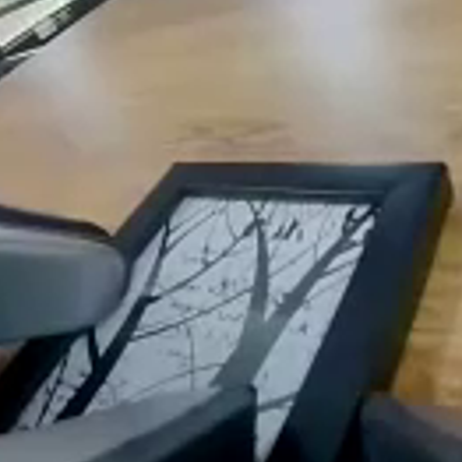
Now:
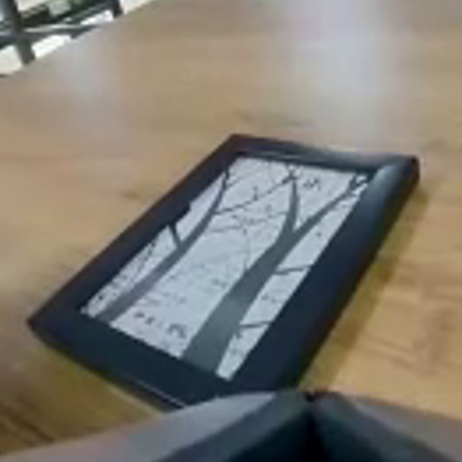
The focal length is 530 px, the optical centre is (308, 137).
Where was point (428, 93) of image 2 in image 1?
[443, 53]
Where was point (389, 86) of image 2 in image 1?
[392, 51]
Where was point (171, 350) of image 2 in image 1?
out of view
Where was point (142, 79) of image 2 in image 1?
[86, 99]
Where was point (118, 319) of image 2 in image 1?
out of view
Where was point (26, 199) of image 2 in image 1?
out of view
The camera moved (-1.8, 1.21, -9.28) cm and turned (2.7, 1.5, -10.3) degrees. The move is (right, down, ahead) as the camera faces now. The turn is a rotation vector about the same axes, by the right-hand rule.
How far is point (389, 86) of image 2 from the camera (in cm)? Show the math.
Same point in image 1: (392, 51)
Lens distortion: small
Without the rotation = (392, 51) rotated by (-2.7, -1.5, 10.3) degrees = (389, 92)
Parallax in y = 92 - 86 = 6 px, too small to triangulate
Estimated depth: about 35.4 cm
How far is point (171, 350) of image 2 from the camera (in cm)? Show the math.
Same point in image 1: out of view, so can't triangulate
Estimated depth: about 18.1 cm
